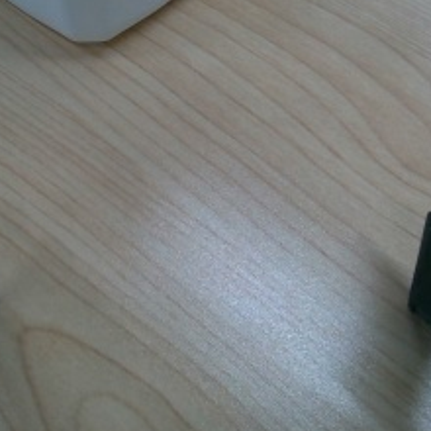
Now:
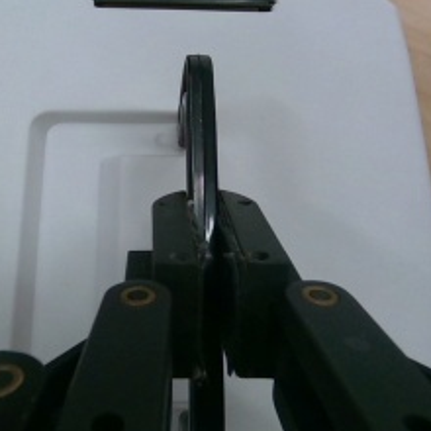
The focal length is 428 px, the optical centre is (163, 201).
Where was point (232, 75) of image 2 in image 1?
out of view
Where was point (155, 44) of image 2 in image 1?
out of view
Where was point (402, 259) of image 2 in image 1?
out of view
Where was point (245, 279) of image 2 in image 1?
moved
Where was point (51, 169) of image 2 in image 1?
out of view
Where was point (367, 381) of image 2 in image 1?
on the gripper
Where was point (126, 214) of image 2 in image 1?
out of view
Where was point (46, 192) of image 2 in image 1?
out of view
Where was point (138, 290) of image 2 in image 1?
on the gripper
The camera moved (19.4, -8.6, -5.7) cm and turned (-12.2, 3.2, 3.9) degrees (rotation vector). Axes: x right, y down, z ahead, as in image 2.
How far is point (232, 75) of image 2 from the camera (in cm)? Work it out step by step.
Match in image 1: out of view, so can't triangulate
Depth by eye ≈ 16.8 cm
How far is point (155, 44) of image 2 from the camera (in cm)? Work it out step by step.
Match in image 1: out of view, so can't triangulate
Depth by eye ≈ 16.9 cm
